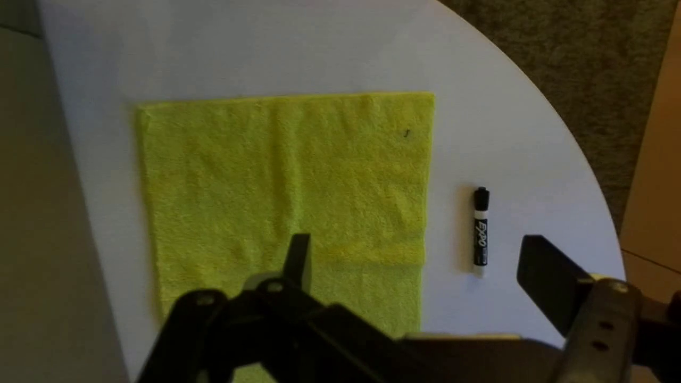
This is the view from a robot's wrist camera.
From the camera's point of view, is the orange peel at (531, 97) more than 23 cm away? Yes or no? can't see any orange peel
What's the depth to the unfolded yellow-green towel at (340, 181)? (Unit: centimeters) 45 cm
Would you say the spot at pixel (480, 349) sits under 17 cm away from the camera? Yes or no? yes
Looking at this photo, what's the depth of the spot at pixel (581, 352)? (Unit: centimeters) 8 cm
